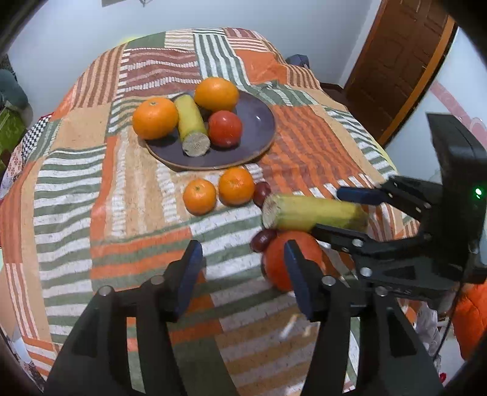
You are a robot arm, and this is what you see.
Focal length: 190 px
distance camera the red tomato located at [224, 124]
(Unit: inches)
Estimated at 8.5in.

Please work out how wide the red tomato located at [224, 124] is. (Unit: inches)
I'd put it at 1.7in.

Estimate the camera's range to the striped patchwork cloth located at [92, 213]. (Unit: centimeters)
Roughly 16.8cm.

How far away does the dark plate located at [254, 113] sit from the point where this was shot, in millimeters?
The camera is 279mm from the dark plate located at [254, 113].

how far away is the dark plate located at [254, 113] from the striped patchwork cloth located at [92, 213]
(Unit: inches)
Best guess: 10.8in.

